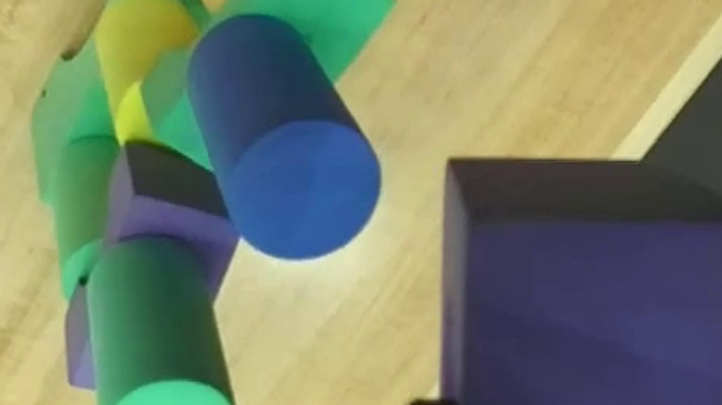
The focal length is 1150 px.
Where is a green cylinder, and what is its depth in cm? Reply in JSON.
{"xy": [157, 343], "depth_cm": 31.5}
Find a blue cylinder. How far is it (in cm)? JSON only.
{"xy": [296, 163], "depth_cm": 26.9}
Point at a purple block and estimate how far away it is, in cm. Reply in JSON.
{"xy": [602, 257], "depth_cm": 14.8}
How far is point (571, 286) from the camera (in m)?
0.15
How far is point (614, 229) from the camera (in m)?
0.15
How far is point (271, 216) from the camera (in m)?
0.28
